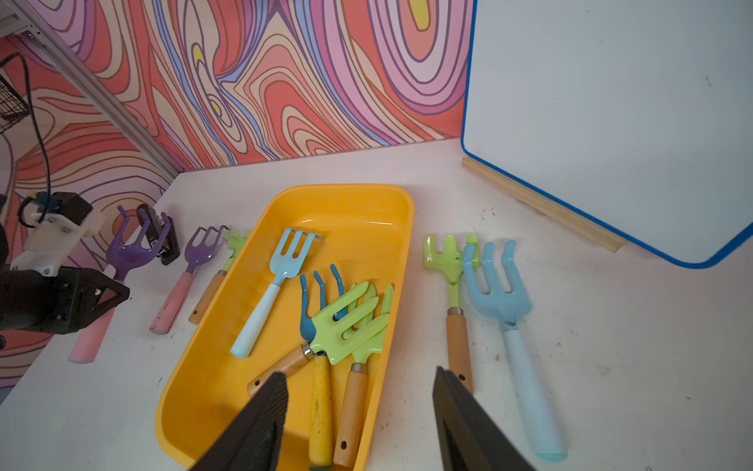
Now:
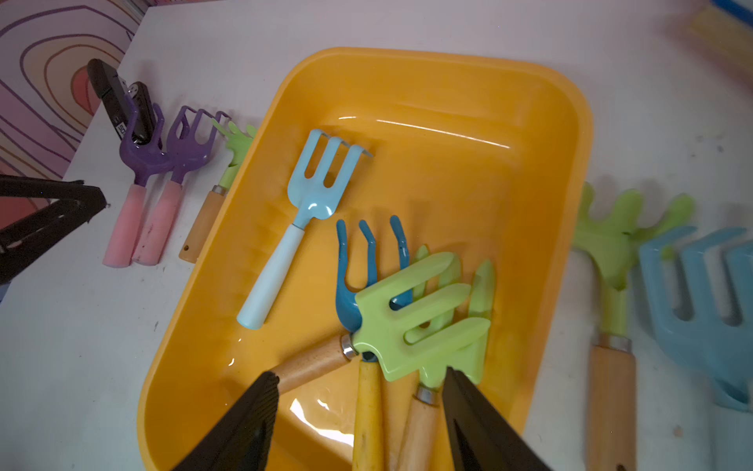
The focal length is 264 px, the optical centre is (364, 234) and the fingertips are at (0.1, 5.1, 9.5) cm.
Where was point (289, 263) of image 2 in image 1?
[270, 308]
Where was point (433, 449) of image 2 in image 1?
[363, 399]
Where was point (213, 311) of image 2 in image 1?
[215, 344]
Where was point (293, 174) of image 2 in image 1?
[274, 254]
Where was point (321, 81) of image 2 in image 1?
[291, 203]
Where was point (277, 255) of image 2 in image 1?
[261, 304]
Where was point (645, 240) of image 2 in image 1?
[463, 259]
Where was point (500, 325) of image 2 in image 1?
[396, 316]
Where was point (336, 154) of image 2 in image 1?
[299, 240]
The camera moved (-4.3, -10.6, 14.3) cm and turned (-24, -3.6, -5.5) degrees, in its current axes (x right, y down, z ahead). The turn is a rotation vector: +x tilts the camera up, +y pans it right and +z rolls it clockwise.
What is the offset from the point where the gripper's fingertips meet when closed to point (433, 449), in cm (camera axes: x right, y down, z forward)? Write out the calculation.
In image 1: (363, 399)
Lens distortion: small
Without the rotation = (363, 399) rotated by (24, 3.6, 5.5) degrees = (370, 271)
Shift in y = 271 - 449 = -178 px
Pixels from centre = 271 - 234 = 37 px
Depth = (focal length * move down - pixels from centre * move ahead) / shift = (264 * (-10.6) - 37 * 14.3) / (-178) = (-2798.4 - 529.1) / (-178) = -3327.5 / (-178) = 18.7 cm
Right of the camera: about 4.9 cm
Down from the camera: about 14.2 cm
From the fingertips = (right, down, depth) - fingertips = (4.9, 14.2, 18.7) - (0.1, 5.1, 9.5) = (4.8, 9.1, 9.2) cm
Is that point where the fingertips would close? no
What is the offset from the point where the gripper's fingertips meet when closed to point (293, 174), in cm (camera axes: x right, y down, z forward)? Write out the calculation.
In image 1: (274, 254)
Lens distortion: small, but non-square pixels can throw off triangulation
Depth: about 27.5 cm
Right of the camera: about -7.3 cm
Down from the camera: about -5.9 cm
From the fingertips = (right, down, depth) - fingertips = (-7.3, -5.9, 27.5) - (0.1, 5.1, 9.5) = (-7.4, -11.0, 18.0) cm
Is that point where the fingertips would close? no
